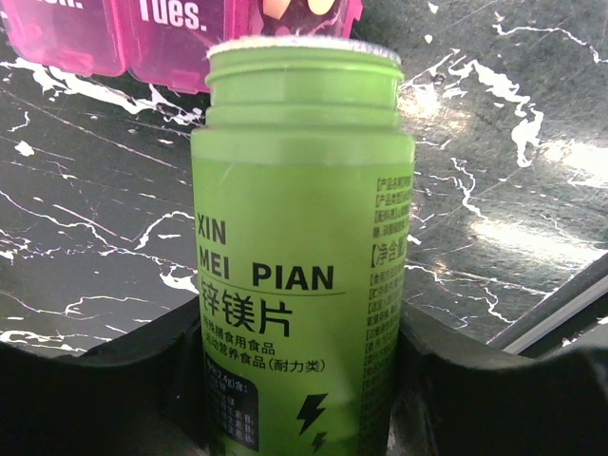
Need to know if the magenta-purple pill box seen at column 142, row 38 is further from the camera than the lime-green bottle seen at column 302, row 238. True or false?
True.
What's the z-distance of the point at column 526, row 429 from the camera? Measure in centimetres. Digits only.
3.0
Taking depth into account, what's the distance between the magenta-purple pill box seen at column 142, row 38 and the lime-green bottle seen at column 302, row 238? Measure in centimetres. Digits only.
6.9
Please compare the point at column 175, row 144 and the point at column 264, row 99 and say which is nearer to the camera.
point at column 264, row 99
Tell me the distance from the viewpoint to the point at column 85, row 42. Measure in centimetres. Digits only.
9.3
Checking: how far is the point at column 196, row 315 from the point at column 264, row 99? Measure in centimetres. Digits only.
5.6
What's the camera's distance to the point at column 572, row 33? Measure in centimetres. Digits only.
10.9
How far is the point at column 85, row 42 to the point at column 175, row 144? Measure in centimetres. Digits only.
4.9
